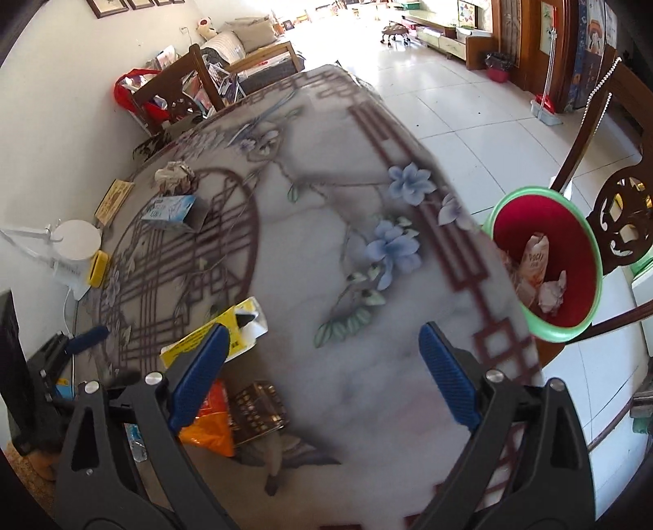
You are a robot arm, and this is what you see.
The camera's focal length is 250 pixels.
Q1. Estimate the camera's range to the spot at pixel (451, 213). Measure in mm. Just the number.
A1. 244

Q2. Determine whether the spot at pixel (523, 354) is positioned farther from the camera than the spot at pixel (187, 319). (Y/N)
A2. N

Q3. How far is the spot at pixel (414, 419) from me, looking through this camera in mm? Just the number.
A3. 171

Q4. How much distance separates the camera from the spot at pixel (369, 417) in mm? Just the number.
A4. 183

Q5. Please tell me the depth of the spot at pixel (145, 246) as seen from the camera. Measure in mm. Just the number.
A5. 388

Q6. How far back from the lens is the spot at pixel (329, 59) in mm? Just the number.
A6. 2250

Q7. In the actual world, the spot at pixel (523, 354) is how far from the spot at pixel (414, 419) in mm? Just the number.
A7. 115

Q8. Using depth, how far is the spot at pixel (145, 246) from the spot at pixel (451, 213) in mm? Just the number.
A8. 497

